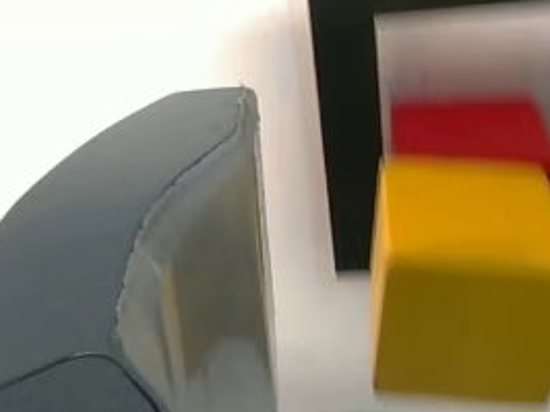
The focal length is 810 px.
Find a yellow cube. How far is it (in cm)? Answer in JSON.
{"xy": [476, 272], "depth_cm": 17.2}
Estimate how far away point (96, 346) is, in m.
0.075
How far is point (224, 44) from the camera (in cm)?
23.1
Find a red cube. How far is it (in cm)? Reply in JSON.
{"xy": [476, 127], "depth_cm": 21.8}
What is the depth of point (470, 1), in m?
0.217
